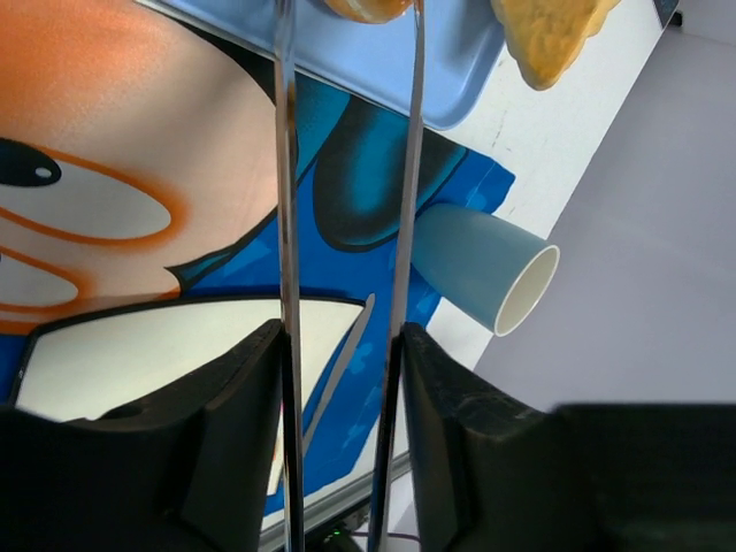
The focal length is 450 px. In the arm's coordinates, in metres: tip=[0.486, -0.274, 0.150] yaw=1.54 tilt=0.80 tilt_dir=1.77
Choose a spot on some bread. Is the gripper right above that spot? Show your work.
Bread: at (547, 31)
Where the gripper would land: (169, 197)
Offset right in the image: about 0.210 m
Offset up in the image: about 0.049 m
Image right, in the arm's axes = (cos(yaw), sin(yaw)) = (cos(1.54), sin(1.54)) = (0.031, 1.000)
Image up, in the arm's axes = (-sin(yaw), cos(yaw)) = (-1.000, 0.031)
Move = offset right * image right + offset up * image up = 0.210 * (0.031, 1.000) + 0.049 * (-1.000, 0.031) = (-0.042, 0.212) m
New position = tip + move = (0.486, -0.274) + (-0.042, 0.212) = (0.444, -0.062) m
Distance to move = sqrt((-0.042)^2 + 0.212^2) = 0.216 m
Lined up (within 0.02 m)? 0.216 >= 0.02, so no
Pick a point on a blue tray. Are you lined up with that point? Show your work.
Blue tray: at (361, 58)
Where the gripper would land: (169, 197)
Offset right in the image: about 0.124 m
Offset up in the image: about 0.039 m
Image right, in the arm's axes = (cos(yaw), sin(yaw)) = (cos(1.54), sin(1.54)) = (0.031, 1.000)
Image up, in the arm's axes = (-sin(yaw), cos(yaw)) = (-1.000, 0.031)
Move = offset right * image right + offset up * image up = 0.124 * (0.031, 1.000) + 0.039 * (-1.000, 0.031) = (-0.035, 0.125) m
New position = tip + move = (0.486, -0.274) + (-0.035, 0.125) = (0.451, -0.149) m
Distance to move = sqrt((-0.035)^2 + 0.125^2) = 0.130 m
Lined up (within 0.02 m)? 0.130 >= 0.02, so no
